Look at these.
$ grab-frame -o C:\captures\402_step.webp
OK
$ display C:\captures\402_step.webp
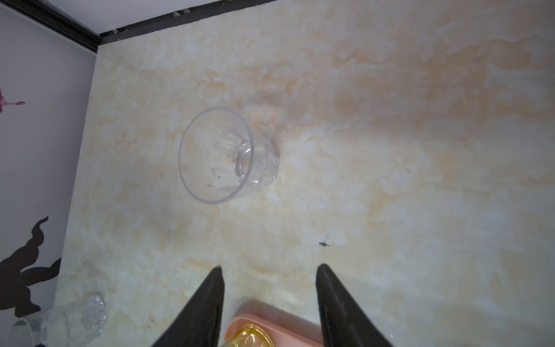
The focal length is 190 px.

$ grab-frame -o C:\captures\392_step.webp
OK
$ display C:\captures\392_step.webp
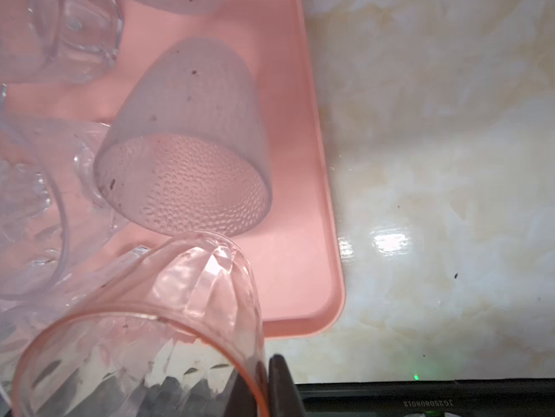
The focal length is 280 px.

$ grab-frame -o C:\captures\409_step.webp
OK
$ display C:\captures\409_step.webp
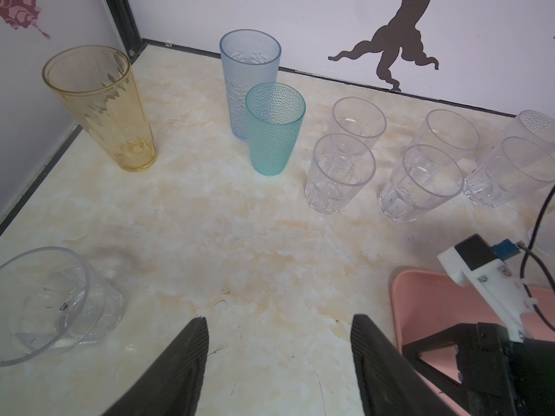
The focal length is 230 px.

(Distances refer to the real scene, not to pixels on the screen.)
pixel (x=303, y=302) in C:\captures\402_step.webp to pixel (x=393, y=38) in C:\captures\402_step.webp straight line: 0.290 m
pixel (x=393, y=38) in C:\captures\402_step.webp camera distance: 0.209 m
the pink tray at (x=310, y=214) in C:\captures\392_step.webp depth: 0.192 m
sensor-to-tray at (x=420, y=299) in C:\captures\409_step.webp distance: 0.316 m
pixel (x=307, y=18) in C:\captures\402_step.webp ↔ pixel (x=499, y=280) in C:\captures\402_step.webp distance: 0.315 m
